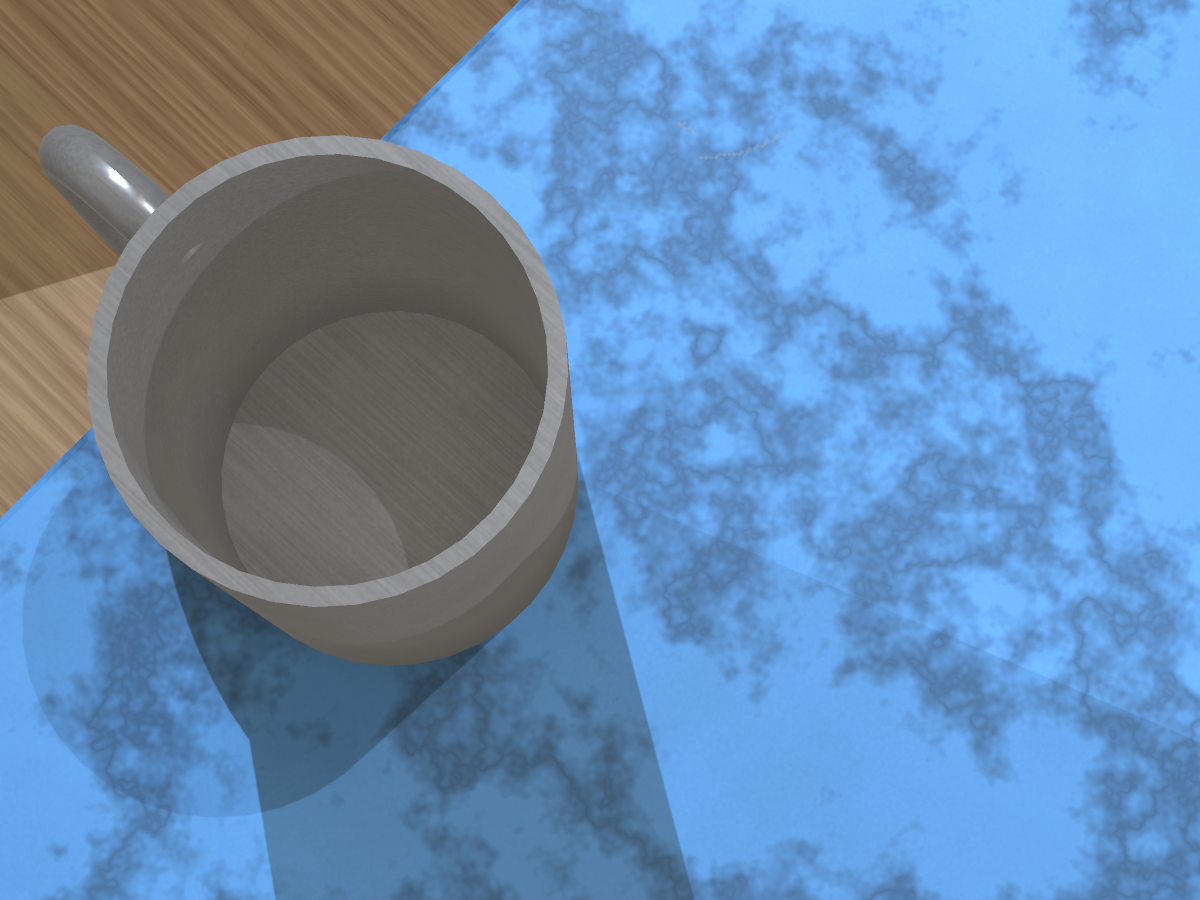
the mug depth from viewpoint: 45.8 centimeters
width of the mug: 7.2 centimeters
